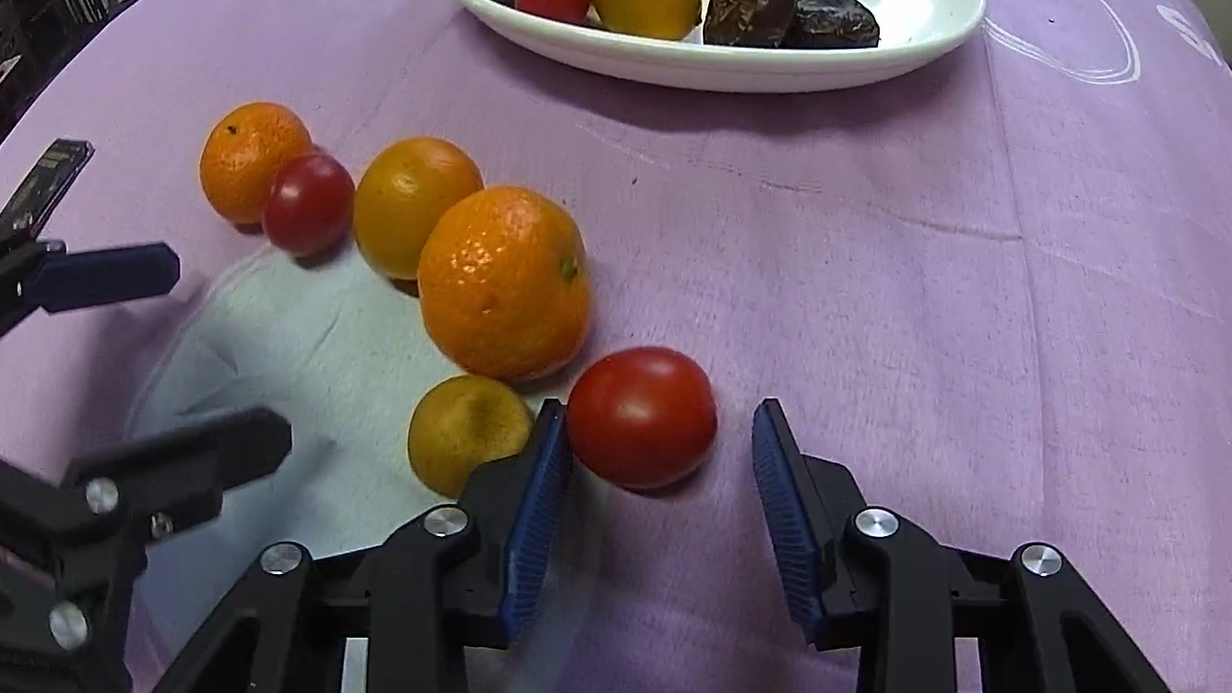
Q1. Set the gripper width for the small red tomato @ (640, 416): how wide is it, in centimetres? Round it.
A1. 3 centimetres

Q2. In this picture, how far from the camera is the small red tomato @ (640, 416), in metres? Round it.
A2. 0.10 metres

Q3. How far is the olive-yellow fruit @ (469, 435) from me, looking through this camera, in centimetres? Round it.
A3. 10 centimetres

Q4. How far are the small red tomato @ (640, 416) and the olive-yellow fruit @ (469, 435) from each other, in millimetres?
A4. 33 millimetres

